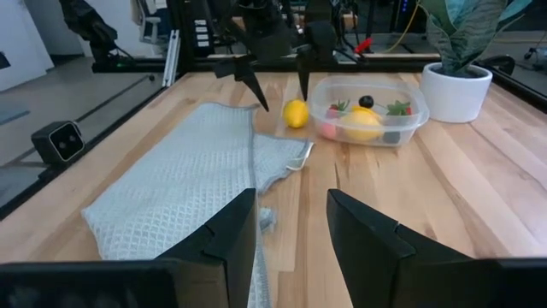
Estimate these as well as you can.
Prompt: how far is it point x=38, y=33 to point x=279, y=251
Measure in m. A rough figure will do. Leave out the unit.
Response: 4.77

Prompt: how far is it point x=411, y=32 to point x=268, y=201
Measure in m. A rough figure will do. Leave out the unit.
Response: 4.36

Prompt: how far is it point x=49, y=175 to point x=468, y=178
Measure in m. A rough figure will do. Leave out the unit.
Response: 0.52

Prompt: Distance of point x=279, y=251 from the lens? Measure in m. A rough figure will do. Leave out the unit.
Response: 0.25

